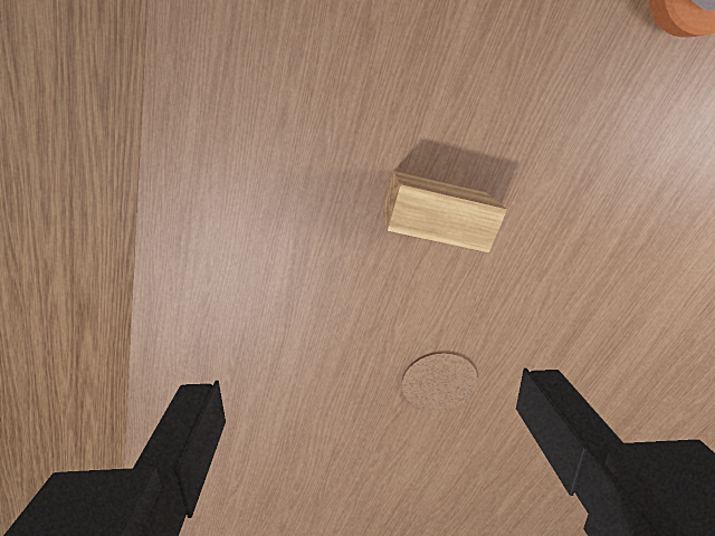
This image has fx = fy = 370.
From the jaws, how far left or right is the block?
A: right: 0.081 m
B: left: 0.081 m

A

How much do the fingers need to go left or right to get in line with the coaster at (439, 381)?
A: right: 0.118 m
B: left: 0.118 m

A

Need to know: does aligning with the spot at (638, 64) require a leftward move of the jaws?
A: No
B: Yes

A

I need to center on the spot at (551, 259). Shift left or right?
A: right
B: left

A

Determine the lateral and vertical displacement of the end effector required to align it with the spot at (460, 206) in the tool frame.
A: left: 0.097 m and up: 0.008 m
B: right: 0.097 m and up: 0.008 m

B

